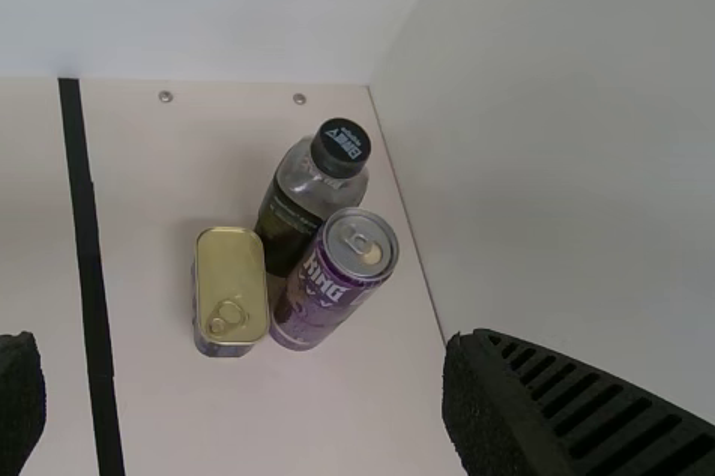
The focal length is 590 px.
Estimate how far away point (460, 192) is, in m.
0.523
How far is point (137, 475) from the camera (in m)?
0.443
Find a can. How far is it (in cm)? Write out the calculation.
Pixel: (350, 259)
Opposite edges: (300, 261), (363, 303)
Size in pixels = √((363 - 300)² + (303 - 261)²) = 76 px
Real size ≈ 5.2 cm
Distance = focal length × real size / size in pixels = 590 × 5.2 / 76 = 40.4 cm
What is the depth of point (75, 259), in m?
0.492
